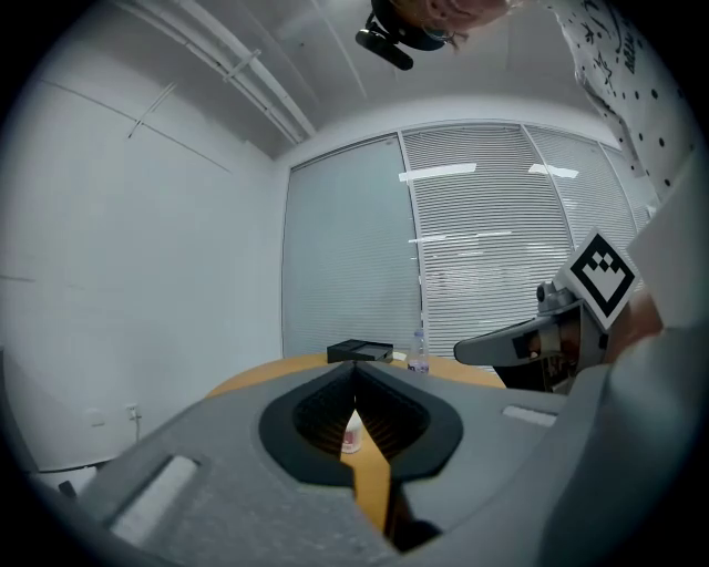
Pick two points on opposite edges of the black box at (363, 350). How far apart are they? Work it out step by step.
True size ≈ 31.1 cm
Endpoints: (327, 351), (392, 350)
Apparent size = sqrt((392 - 327)^2 + (351 - 350)^2) = 65 px
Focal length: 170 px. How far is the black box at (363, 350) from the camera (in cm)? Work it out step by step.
Distance = focal length * true size / apparent size = 170 * 31.1 / 65 = 81.3 cm
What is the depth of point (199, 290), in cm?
89.0
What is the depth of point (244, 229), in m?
1.257
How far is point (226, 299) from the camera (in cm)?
106.2
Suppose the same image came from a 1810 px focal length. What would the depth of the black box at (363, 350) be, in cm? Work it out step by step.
Distance = focal length * true size / apparent size = 1810 * 31.1 / 65 = 866.0 cm
